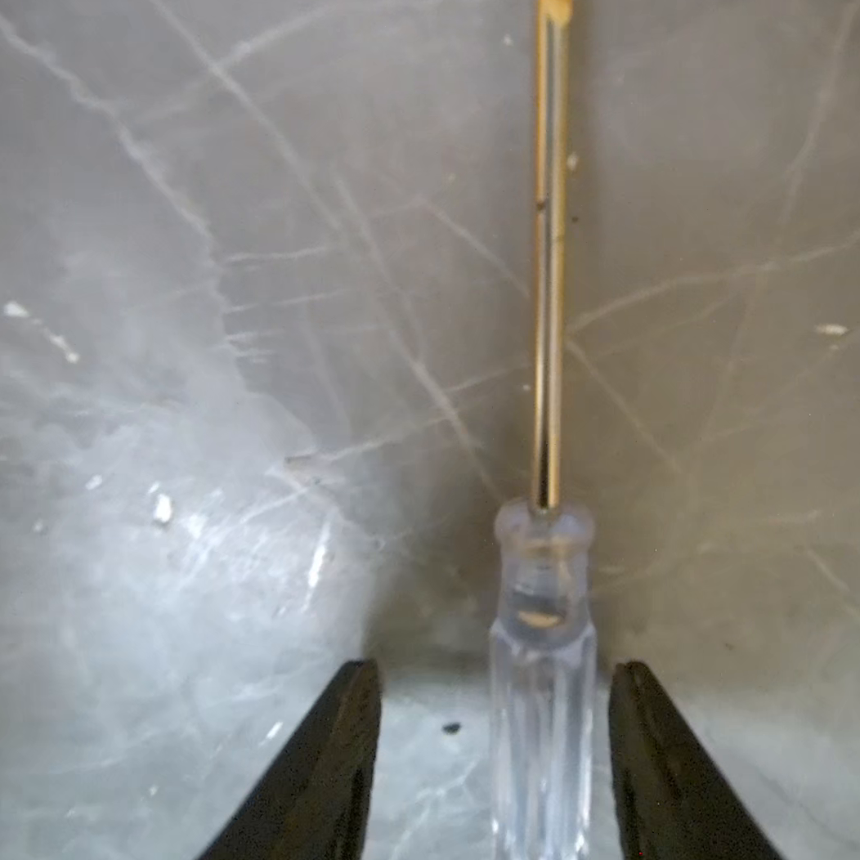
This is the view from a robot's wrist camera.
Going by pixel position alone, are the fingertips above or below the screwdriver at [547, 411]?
below
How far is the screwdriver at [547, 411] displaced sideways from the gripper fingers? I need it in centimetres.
right by 1.1
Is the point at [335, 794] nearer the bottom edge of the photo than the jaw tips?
yes
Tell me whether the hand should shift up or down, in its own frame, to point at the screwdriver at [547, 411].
up
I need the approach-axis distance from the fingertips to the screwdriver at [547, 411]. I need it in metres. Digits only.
0.014
